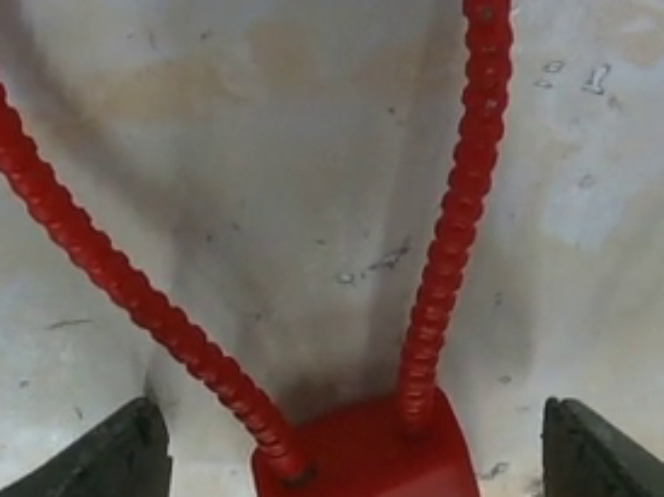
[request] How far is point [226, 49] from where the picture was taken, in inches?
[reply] roughly 4.6 inches
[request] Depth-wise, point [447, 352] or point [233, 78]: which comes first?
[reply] point [233, 78]
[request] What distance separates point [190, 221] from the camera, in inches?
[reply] roughly 5.2 inches
